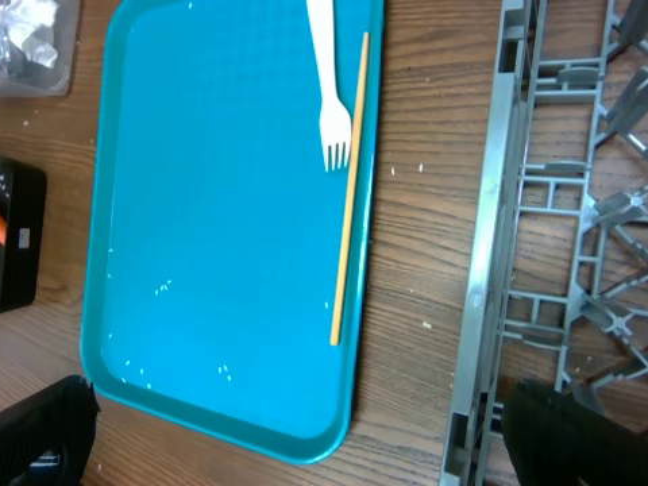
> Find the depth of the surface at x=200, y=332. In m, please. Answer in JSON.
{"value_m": 0.393}
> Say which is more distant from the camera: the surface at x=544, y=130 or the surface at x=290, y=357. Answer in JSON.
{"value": "surface at x=290, y=357"}
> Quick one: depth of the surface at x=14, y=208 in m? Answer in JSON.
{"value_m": 0.469}
